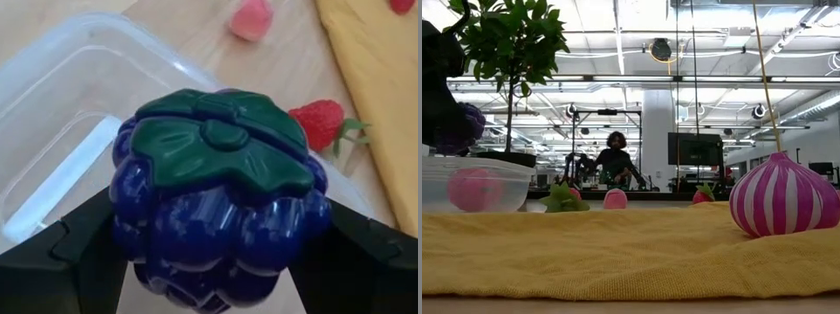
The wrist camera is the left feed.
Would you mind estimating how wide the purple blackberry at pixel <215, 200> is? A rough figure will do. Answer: 47 mm
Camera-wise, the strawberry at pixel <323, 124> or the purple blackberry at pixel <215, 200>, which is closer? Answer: The purple blackberry
